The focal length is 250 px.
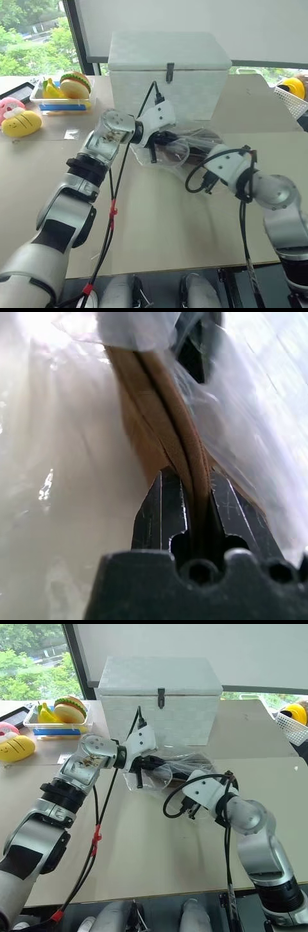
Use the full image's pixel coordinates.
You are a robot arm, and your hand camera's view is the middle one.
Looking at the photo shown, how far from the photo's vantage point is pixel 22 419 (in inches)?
6.73

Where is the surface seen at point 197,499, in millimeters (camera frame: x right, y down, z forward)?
(13, 10, 76)

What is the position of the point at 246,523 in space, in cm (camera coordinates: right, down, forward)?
(2.4, 1.5, 6.5)

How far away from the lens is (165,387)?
85mm

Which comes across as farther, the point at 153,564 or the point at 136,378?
the point at 136,378

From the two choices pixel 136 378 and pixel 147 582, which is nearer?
pixel 147 582

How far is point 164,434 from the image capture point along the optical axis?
82 millimetres

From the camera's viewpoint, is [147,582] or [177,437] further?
[177,437]

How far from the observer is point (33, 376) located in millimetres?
184

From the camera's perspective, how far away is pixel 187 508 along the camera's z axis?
0.067m

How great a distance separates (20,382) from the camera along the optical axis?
179mm

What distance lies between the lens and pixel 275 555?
0.062 meters

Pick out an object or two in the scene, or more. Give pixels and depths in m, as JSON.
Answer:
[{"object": "cap", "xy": [161, 395], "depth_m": 0.084}]

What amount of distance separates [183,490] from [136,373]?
0.044 metres

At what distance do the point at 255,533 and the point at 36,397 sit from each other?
172 mm

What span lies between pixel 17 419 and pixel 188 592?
6.35 inches

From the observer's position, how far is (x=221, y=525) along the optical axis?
64 mm

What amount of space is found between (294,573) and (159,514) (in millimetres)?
37
